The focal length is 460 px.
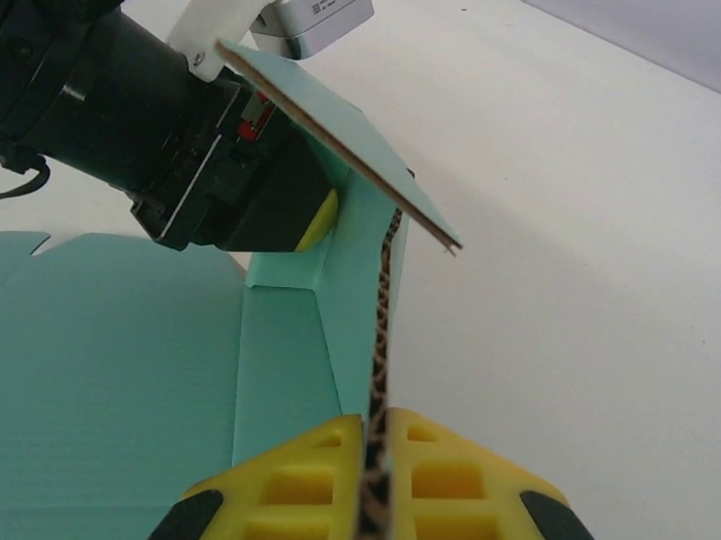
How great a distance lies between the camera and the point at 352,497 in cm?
6.3

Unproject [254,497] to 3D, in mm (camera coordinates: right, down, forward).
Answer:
(-15, 31, 63)

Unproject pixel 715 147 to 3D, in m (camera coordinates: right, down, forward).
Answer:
(0.269, -0.093, 0.341)

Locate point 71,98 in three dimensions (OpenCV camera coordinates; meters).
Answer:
(-0.088, -0.052, 0.139)

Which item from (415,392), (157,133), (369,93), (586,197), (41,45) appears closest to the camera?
(41,45)

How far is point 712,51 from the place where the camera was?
0.37 m

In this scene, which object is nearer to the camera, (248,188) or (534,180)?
(248,188)

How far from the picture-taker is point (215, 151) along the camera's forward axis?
0.520 feet

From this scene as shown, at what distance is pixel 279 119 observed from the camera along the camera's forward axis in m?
0.17

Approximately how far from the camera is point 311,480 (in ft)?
0.24

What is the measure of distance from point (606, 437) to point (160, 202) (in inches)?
9.25

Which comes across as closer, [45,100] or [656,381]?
[45,100]

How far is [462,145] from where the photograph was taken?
33.4cm

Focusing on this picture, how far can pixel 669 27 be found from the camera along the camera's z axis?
382 millimetres

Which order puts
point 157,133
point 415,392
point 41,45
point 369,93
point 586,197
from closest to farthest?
1. point 41,45
2. point 157,133
3. point 415,392
4. point 586,197
5. point 369,93

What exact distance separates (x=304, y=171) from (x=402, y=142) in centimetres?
16.9

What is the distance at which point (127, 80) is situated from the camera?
148 millimetres

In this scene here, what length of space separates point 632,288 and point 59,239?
1.150 ft

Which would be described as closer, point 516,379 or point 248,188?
point 248,188

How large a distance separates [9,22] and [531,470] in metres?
0.26

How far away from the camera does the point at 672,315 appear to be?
10.54 inches

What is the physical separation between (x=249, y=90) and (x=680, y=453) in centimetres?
26.2

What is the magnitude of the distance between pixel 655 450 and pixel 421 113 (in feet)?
0.86
